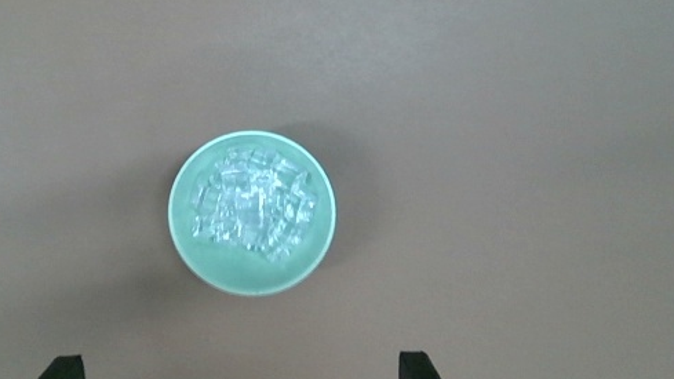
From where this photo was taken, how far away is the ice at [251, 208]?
17.9 inches

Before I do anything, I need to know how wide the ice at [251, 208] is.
4.0 inches

